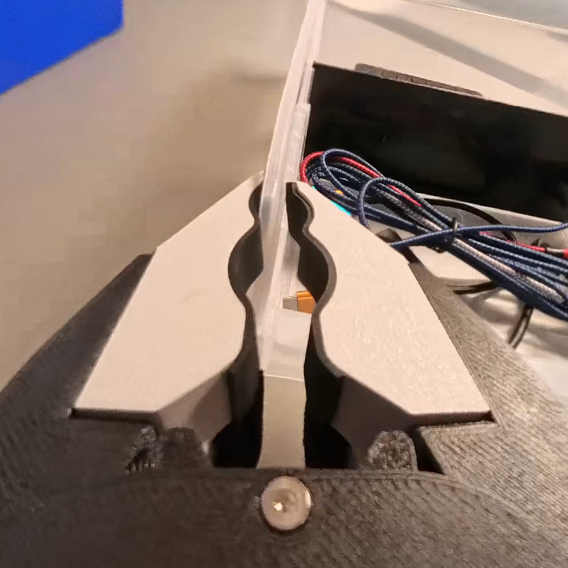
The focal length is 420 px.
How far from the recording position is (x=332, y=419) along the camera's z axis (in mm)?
80

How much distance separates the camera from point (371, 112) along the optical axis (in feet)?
0.731

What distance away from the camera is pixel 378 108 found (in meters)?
0.220

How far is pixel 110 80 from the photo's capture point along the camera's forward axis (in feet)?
0.994

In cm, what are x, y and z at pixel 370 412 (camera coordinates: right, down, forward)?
(1.4, 2.0, 7.2)

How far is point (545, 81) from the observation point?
328mm

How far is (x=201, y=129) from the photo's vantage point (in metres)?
0.284

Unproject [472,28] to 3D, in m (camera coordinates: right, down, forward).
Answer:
(0.154, -0.210, 0.308)

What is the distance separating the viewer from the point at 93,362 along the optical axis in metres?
0.075

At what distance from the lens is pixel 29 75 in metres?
0.287

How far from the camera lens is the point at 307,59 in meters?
0.184

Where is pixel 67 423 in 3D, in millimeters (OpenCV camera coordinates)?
(-32, 20, 67)

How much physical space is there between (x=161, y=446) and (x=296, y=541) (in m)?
0.023
